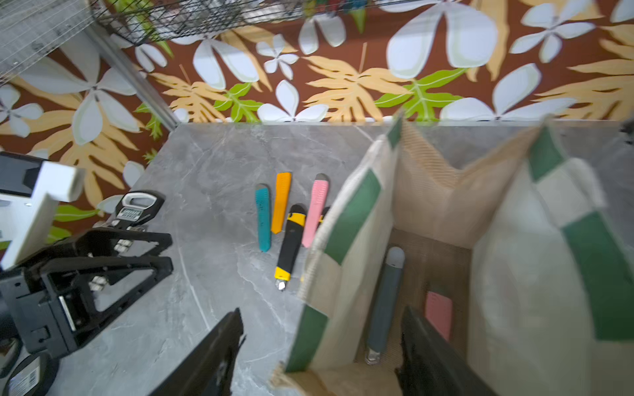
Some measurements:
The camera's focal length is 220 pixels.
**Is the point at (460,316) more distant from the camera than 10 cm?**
Yes

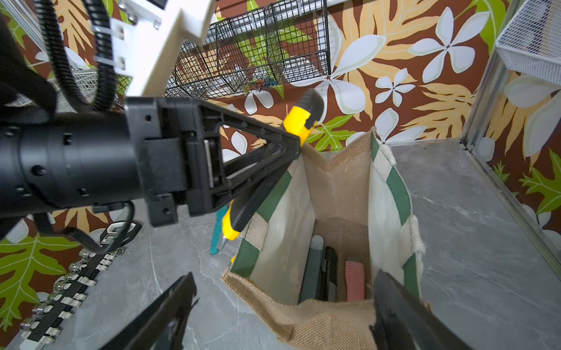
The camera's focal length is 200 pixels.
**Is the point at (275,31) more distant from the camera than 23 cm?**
Yes

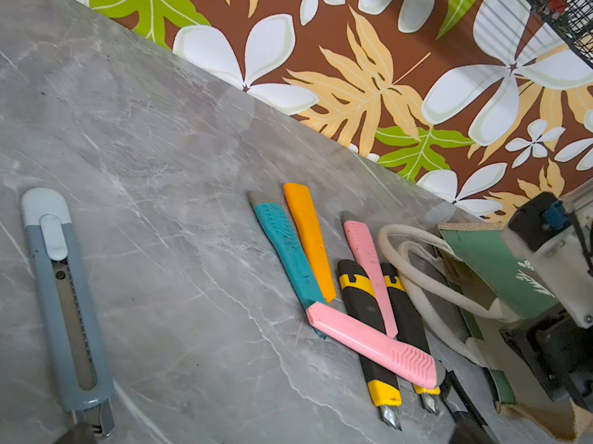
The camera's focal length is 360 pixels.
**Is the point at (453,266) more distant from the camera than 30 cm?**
Yes

